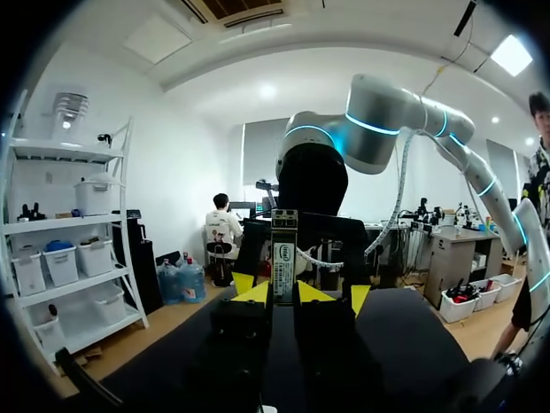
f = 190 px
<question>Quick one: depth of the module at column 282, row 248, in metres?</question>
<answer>0.134m.</answer>
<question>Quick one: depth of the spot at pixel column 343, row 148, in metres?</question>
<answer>0.289m.</answer>
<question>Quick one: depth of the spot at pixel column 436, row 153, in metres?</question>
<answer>2.189m.</answer>
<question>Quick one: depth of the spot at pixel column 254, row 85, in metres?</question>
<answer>2.021m.</answer>
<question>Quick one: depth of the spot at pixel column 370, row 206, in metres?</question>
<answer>2.660m.</answer>
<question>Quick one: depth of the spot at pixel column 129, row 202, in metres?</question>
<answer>1.580m.</answer>
